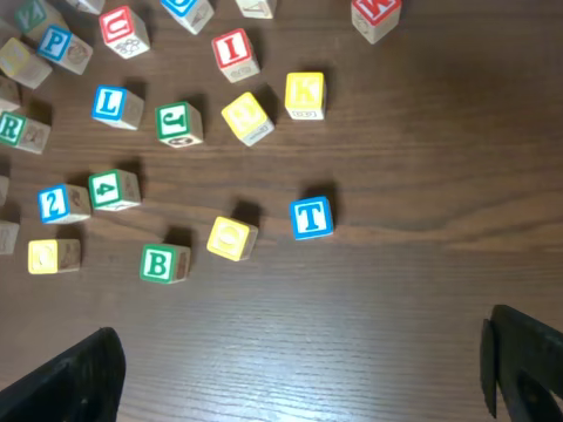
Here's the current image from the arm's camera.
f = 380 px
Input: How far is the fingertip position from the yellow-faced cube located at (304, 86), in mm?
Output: About 254 mm
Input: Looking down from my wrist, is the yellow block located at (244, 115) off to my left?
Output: Yes
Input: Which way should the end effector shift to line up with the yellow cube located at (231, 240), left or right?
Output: Left
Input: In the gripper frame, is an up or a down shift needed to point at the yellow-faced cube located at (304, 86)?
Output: Up
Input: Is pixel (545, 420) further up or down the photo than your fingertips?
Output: Down
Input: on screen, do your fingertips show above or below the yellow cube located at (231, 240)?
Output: Below
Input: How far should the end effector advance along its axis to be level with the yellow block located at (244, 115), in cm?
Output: About 25.0 cm
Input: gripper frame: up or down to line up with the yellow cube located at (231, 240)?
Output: Down
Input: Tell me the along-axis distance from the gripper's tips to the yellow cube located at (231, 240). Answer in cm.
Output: About 20.1 cm
